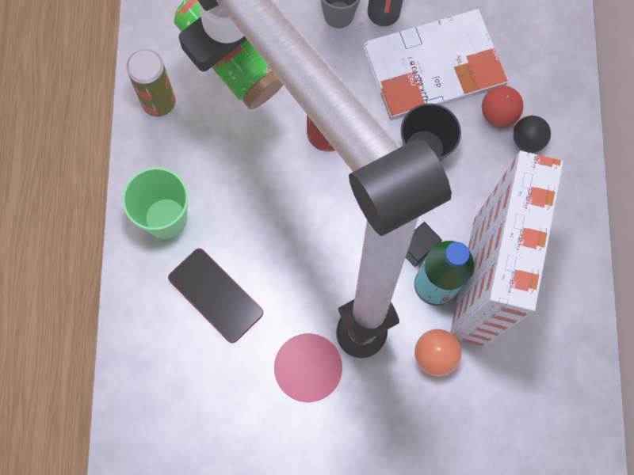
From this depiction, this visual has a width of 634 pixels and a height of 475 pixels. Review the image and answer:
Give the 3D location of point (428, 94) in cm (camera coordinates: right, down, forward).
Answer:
(17.3, -22.2, 141.6)

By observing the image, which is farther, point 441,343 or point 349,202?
point 349,202

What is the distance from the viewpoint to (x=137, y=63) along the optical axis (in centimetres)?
129.5

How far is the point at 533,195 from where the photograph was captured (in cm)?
108.0

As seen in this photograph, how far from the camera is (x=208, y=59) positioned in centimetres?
106.3

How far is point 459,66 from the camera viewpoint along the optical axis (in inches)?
56.25

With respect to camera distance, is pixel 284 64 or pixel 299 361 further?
pixel 299 361

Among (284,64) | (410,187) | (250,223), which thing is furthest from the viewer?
(250,223)

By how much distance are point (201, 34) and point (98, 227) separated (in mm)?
1236

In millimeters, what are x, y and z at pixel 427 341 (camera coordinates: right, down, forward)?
(155, 146, 1278)

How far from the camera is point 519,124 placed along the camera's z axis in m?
1.378

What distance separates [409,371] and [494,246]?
29.2 cm

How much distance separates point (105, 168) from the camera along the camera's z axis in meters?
2.252

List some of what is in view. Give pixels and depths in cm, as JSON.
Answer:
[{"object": "phone", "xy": [215, 295], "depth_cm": 134.1}]

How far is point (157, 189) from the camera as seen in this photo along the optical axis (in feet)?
4.417

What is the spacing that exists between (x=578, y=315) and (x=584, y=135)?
28.5cm

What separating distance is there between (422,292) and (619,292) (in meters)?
0.436

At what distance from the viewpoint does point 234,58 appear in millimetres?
1132
